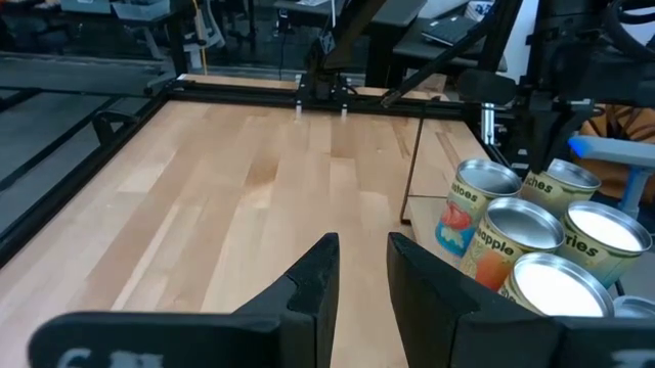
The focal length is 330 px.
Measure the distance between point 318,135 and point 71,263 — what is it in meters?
0.461

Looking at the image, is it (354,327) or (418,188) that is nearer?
(354,327)

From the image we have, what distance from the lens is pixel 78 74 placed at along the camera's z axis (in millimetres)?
2943

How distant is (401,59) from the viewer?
3.505ft

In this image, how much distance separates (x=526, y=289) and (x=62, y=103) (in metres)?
3.197

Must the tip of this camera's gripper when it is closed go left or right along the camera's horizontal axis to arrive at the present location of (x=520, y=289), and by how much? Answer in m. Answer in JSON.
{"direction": "right", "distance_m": 0.131}

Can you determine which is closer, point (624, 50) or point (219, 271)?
point (624, 50)

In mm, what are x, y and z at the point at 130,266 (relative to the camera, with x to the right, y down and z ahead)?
(-240, 95, 395)

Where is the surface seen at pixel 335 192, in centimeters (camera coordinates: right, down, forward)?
(0.8, 0.8, 54.3)

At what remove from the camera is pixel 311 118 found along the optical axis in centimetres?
75.7

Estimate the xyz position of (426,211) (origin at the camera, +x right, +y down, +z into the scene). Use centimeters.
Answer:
(13.2, 3.2, 45.6)

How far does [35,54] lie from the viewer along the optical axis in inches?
125.02

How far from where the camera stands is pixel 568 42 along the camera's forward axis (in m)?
0.305

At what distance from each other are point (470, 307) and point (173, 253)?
425 millimetres

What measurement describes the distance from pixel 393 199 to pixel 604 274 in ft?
0.945

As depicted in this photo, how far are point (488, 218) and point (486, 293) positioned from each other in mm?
265

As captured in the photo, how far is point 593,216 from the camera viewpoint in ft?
1.065

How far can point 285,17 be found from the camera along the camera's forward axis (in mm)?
1119

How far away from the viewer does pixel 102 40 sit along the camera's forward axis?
312.7 centimetres

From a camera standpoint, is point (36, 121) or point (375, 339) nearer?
point (375, 339)

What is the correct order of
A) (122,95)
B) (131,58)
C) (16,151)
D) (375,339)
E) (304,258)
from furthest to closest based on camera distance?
1. (131,58)
2. (122,95)
3. (16,151)
4. (375,339)
5. (304,258)

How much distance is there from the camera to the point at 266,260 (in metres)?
0.420

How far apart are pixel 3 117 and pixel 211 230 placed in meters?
2.787

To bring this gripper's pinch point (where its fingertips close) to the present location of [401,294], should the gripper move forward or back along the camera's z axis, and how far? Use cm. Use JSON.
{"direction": "back", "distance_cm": 2.2}

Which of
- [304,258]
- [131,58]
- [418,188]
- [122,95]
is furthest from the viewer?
[131,58]

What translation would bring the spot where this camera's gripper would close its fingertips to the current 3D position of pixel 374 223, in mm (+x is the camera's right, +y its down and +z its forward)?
(54, 34, 381)

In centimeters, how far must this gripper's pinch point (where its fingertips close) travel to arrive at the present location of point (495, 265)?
24.4
